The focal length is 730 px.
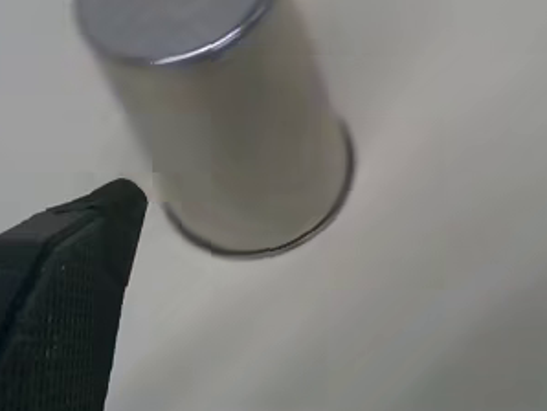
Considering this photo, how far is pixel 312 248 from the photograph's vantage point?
204 millimetres

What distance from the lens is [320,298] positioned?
19.5cm

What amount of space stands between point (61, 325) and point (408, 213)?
139mm

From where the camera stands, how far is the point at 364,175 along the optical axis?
0.21 metres

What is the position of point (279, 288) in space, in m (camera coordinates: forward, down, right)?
(0.200, 0.022, 0.002)

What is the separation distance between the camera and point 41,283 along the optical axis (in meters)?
0.07

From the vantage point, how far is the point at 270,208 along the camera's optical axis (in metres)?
0.19

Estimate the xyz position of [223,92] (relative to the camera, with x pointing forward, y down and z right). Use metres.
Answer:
(0.156, -0.025, -0.011)

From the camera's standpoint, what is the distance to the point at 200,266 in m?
0.21

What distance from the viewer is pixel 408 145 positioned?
21.2 centimetres

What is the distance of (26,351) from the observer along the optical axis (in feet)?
0.23

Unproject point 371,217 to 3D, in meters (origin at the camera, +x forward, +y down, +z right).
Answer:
(0.204, 0.003, 0.028)

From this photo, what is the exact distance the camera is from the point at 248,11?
0.15m
